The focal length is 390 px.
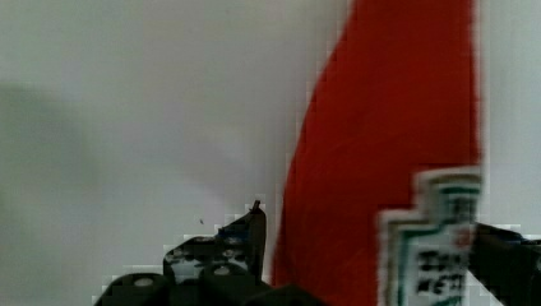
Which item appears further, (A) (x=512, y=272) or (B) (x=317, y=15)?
(B) (x=317, y=15)

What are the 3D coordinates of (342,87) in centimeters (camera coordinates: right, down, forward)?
(2.9, -2.7, 17.2)

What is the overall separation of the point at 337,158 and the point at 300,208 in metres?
0.027

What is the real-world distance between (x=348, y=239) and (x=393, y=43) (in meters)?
0.085

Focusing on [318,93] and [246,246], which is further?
[318,93]

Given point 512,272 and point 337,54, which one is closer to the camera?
point 512,272

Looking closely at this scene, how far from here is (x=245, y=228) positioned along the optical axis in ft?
0.437

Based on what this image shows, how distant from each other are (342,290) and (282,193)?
0.048 m

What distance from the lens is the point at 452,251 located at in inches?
5.80

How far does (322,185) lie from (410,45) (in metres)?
0.070

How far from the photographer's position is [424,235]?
150 millimetres

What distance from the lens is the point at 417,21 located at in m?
0.168

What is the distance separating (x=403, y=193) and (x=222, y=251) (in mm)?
80

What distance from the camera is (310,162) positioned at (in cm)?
17.3

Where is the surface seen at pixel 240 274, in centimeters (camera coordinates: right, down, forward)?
(-0.9, 3.3, 10.2)

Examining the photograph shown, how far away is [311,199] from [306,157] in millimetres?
19

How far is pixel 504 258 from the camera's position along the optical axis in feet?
0.423

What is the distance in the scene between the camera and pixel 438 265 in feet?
0.486

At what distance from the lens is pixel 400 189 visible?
160 mm

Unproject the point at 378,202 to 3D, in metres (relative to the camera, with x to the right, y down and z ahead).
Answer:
(0.042, 0.022, 0.162)

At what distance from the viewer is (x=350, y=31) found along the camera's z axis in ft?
0.571
